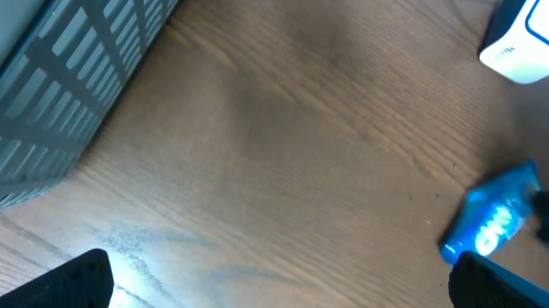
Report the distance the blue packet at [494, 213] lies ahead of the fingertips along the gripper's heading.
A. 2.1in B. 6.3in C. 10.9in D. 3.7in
C
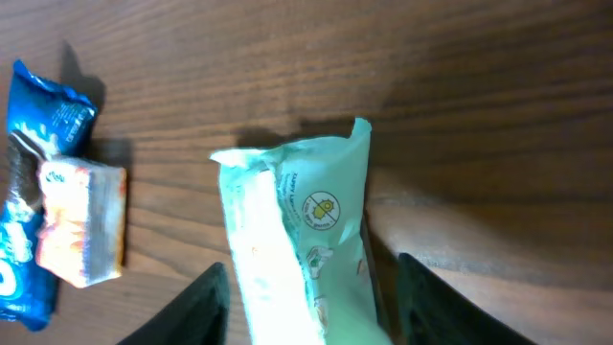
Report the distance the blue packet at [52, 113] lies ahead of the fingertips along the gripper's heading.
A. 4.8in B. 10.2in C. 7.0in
A
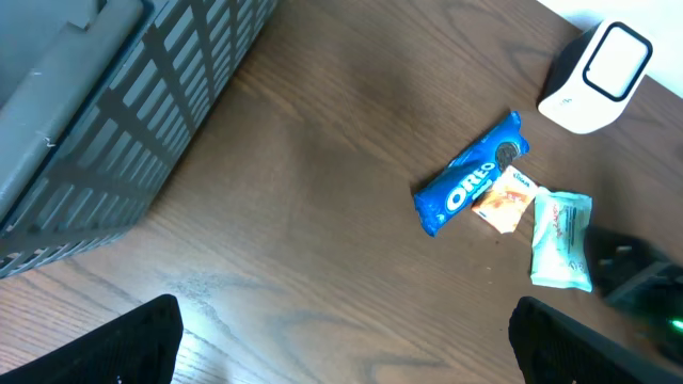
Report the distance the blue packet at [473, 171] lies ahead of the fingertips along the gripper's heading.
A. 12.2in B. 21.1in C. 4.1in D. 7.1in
A
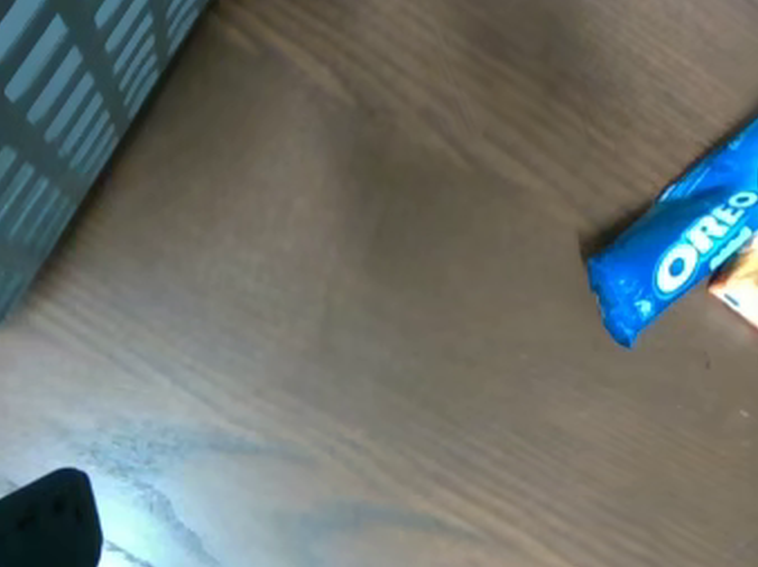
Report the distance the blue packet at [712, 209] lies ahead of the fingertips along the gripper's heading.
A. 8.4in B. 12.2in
B
